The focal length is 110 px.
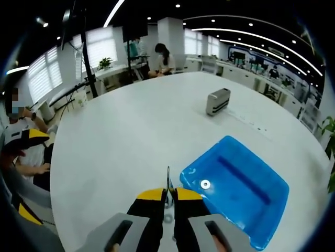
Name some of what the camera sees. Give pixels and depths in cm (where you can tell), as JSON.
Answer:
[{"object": "tweezers", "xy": [169, 185]}, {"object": "person", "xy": [163, 58], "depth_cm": 169.1}]

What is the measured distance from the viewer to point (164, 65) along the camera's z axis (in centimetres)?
178.9

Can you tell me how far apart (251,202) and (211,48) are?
22.561 ft

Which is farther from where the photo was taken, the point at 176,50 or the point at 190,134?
the point at 176,50

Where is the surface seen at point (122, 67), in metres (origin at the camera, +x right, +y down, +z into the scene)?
(-0.876, -1.260, 1.682)

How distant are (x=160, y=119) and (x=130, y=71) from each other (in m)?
1.636

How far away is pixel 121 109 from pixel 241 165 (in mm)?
387

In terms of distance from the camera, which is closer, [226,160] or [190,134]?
[226,160]

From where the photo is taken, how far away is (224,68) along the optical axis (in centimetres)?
192.3

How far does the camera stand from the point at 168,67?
5.857 ft

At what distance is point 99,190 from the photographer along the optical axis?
152 mm

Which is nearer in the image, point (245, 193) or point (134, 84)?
point (245, 193)

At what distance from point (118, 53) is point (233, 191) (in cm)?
447.5

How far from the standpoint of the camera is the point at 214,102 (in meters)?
0.279

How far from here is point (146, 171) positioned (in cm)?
18.8

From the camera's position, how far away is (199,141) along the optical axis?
0.784ft

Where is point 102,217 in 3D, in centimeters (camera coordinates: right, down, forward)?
(-10.5, 13.4, 11.6)

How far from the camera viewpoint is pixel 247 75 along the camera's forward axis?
158.5 centimetres
